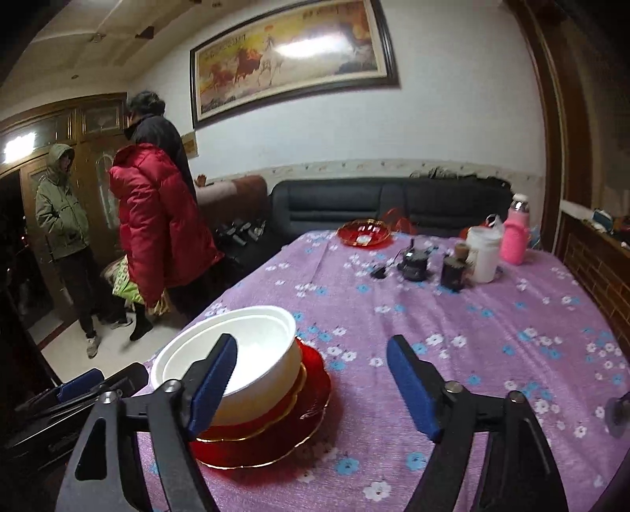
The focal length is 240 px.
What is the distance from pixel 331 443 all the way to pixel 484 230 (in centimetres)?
53.1

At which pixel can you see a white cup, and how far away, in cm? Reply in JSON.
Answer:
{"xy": [483, 254], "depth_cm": 42.4}

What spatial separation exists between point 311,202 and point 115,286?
1642 millimetres

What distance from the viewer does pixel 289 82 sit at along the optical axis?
1523 mm

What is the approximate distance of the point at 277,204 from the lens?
5.785 feet

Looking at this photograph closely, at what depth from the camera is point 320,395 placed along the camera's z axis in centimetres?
22.9

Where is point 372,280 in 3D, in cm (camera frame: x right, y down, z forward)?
(13.5, 1.9, 52.4)

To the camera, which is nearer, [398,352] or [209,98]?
[398,352]

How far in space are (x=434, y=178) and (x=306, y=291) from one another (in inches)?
56.83

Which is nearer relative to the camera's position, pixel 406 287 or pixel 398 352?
pixel 398 352

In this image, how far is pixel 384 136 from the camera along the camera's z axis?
59.84 inches

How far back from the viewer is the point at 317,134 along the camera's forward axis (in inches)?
66.27

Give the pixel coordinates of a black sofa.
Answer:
(394, 205)

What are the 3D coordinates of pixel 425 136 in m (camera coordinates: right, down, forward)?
(0.828, -0.975, 1.409)

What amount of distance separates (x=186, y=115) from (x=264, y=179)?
1.266m

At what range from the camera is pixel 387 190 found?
58.26 inches

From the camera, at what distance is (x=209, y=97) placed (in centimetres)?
177.1

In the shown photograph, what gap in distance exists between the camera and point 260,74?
60.86 inches

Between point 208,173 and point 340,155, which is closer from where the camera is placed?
point 340,155

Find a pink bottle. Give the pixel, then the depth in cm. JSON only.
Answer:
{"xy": [515, 236], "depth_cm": 46.6}
